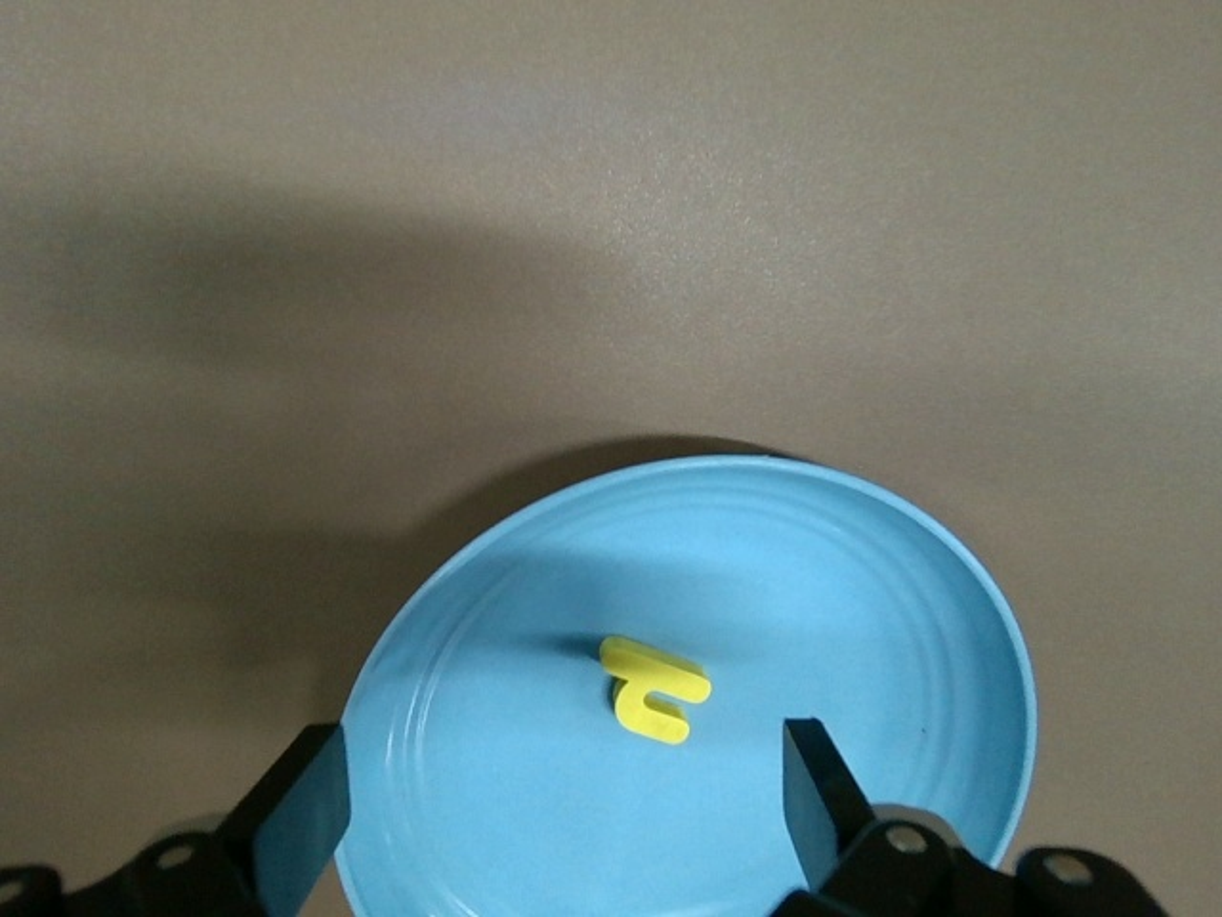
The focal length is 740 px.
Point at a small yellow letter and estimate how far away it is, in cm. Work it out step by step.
Pixel: (642, 669)
Endpoints: (631, 731), (661, 652)
Apparent size = √((661 − 631)² + (731 − 652)²) = 85 px
True size ≈ 2.4 cm
Depth = focal length × true size ÷ apparent size = 740 × 2.4 ÷ 85 = 20.9 cm
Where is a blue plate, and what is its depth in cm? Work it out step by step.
Pixel: (825, 602)
Endpoints: (356, 686), (1032, 686)
Apparent size = 1032 − 356 = 676 px
True size ≈ 17.9 cm
Depth = focal length × true size ÷ apparent size = 740 × 17.9 ÷ 676 = 19.6 cm
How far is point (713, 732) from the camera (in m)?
0.220
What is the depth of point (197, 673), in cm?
19.9
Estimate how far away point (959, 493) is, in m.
0.213
